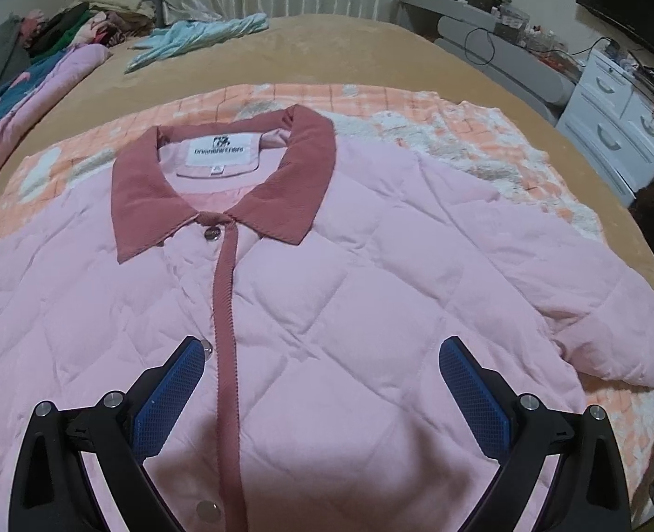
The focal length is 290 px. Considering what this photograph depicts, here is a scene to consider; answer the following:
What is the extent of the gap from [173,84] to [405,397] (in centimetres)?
63.4

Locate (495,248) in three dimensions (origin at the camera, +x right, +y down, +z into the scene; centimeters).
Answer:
(13.9, -1.4, 20.8)

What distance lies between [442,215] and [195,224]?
0.671 ft

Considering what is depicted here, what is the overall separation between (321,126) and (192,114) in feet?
0.687

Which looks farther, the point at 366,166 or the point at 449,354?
the point at 366,166

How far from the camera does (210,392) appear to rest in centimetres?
14.5

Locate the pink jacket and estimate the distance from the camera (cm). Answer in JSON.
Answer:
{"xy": [321, 268], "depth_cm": 19.8}

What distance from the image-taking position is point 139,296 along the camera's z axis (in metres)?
0.174

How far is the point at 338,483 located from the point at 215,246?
17.8cm

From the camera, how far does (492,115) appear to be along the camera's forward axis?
1.385 feet

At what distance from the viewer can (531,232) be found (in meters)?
0.220

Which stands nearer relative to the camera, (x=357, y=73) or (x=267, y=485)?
(x=267, y=485)

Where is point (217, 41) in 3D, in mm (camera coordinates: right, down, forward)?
(-326, -678, 624)

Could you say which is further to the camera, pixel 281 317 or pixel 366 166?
pixel 366 166

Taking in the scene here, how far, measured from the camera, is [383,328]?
0.175m

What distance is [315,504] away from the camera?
0.112 meters

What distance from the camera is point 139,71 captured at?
0.518 m

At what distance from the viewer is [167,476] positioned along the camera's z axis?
11.0cm

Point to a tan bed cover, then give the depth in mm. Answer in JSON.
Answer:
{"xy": [365, 50], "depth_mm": 598}
